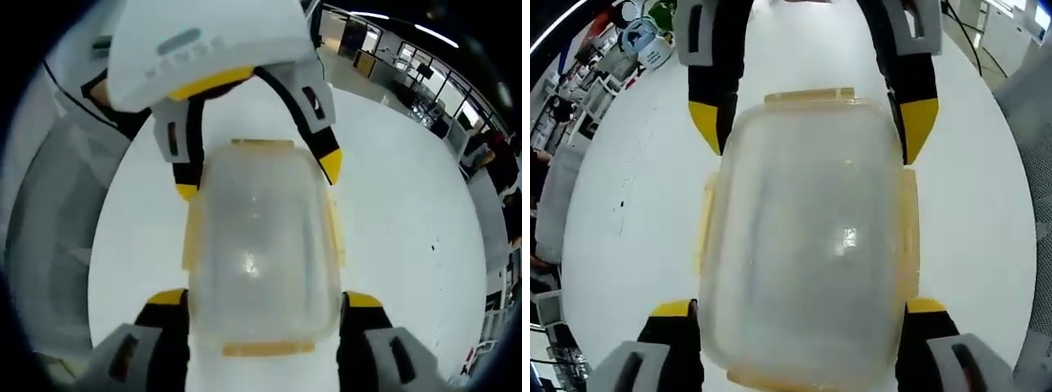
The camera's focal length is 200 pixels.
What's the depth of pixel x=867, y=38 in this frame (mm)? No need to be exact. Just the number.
241

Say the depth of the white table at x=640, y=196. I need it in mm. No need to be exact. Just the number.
243

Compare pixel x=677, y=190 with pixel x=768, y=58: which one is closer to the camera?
pixel x=677, y=190

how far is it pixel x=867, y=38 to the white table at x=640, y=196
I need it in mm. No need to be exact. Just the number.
435

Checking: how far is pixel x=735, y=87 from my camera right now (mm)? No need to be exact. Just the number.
112

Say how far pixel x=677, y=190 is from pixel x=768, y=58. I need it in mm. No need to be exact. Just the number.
242

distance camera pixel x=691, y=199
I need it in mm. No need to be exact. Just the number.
209

